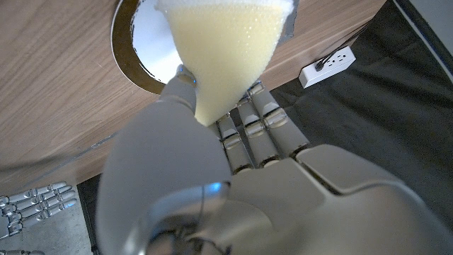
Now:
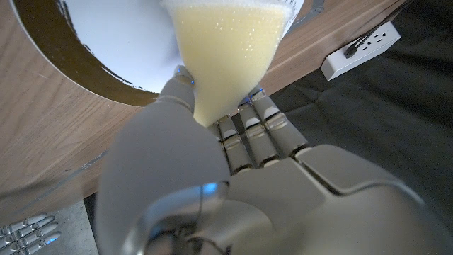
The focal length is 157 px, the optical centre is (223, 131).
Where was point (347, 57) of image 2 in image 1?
[317, 70]
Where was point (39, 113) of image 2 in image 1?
[85, 92]
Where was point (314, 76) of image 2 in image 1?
[293, 84]
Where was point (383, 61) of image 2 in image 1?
[345, 76]
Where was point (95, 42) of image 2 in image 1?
[141, 46]
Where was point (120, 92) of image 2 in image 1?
[146, 81]
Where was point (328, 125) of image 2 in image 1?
[303, 125]
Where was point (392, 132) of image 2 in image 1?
[350, 132]
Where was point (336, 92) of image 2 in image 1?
[310, 98]
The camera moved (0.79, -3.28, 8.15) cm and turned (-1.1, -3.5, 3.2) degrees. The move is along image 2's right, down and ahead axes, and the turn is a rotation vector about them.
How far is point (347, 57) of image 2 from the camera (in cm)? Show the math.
Same point in image 1: (317, 70)
Lens distortion: small, but non-square pixels can throw off triangulation
Estimated depth: about 39.1 cm
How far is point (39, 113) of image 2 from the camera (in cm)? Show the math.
Same point in image 1: (85, 92)
Lens distortion: small
Without the rotation = (85, 92) rotated by (1.1, 3.5, -3.2) degrees = (99, 98)
Parallax in x = 99 - 39 = 60 px
Pixels from centre = 99 - 223 = -124 px
Depth = (focal length * move right - pixels from centre * move ahead) / parallax = (157 * 0.79 - (-124) * 8.15) / 60 = (124.03 - (-1010.6)) / 60 = 1134.63 / 60 = 18.9 cm
